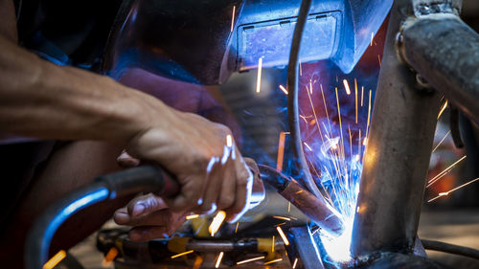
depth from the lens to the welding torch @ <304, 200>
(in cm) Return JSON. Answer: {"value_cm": 50.5}
